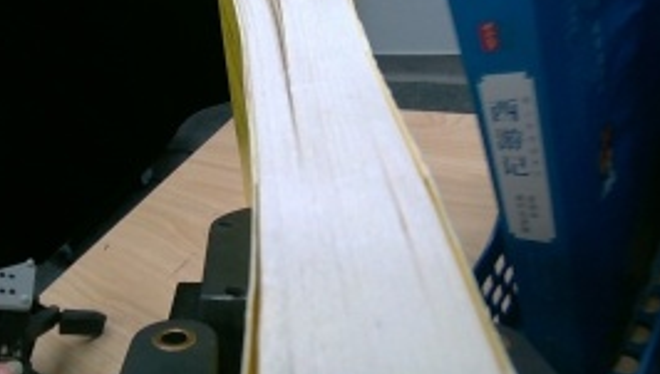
Of the spot at (236, 174) and the blue book at (549, 144), which is a longer way from the camera?
The spot at (236, 174).
distance camera the spot at (636, 182)
[cm]
30.4 cm.
Using depth, how far is the blue book at (549, 144) from the spot at (236, 174) in cm?
44.4 cm.
Find the depth of the spot at (621, 241). [cm]
30.0 cm.
